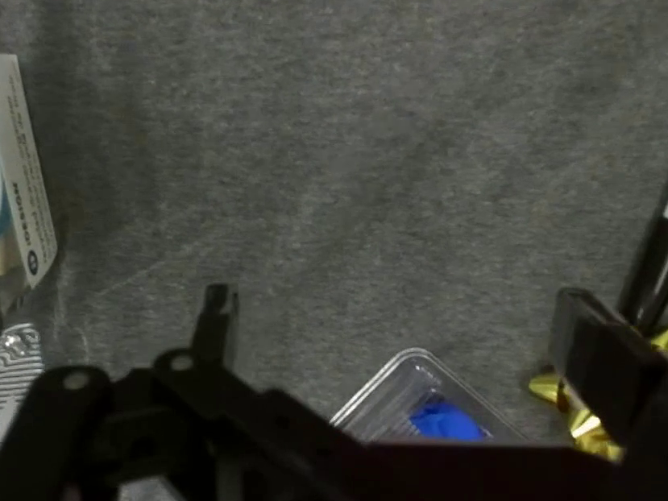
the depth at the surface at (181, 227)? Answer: 25.6 cm.
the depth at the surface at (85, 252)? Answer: 25.5 cm.
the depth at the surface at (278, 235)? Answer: 25.9 cm.
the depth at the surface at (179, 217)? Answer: 25.4 cm.
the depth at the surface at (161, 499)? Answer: 29.1 cm.
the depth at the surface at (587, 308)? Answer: 15.0 cm.
